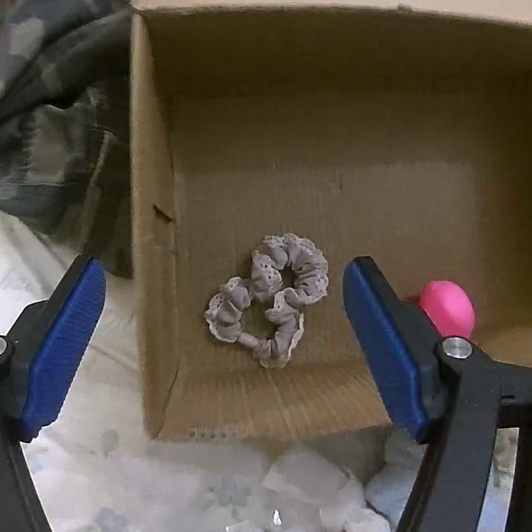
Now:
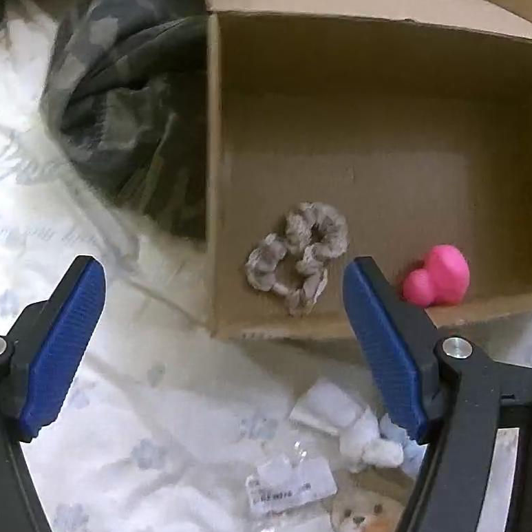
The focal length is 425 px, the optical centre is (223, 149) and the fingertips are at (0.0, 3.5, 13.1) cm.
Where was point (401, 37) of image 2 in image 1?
[390, 27]
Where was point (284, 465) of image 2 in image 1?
out of view
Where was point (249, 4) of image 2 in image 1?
out of view
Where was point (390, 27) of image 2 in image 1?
[375, 17]
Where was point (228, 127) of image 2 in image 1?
[174, 145]
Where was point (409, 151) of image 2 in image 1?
[402, 162]
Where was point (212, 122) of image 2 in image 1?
[136, 153]
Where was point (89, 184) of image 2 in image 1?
[22, 220]
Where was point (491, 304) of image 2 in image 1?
[498, 341]
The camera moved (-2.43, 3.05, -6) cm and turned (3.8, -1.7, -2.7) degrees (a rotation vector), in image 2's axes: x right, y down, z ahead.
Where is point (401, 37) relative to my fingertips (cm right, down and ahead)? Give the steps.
Same point in image 1: (390, 27)
Lens distortion: too large to triangulate
Depth by eye ~ 25.6 cm
Right of the camera ~ 11.7 cm
Down from the camera ~ -7.4 cm
Offset = (right, down, depth) - fingertips = (11.7, -7.4, 25.6) - (0.0, 3.5, 13.1) = (11.7, -10.9, 12.5) cm
Would the fingertips close on that exact spot? no
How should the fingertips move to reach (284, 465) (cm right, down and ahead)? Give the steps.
Same point in image 1: out of view, so can't triangulate
Depth by eye ~ 21.3 cm
Right of the camera ~ 3.8 cm
Down from the camera ~ 20.1 cm
Offset = (right, down, depth) - fingertips = (3.8, 20.1, 21.3) - (0.0, 3.5, 13.1) = (3.8, 16.6, 8.2) cm
Would the fingertips close on that exact spot? no
